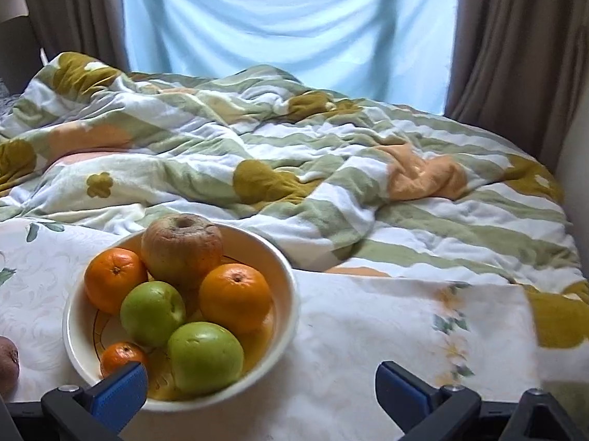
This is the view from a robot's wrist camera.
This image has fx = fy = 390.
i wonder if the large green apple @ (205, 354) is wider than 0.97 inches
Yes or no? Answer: yes
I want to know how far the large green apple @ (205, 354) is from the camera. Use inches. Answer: Close to 9.7 inches.
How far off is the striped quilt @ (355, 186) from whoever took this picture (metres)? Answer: Depth: 0.695 metres.
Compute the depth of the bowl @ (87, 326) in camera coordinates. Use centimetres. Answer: It's 30.8 centimetres away.
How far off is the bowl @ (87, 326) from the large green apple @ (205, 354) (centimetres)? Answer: Estimated: 12.8 centimetres.
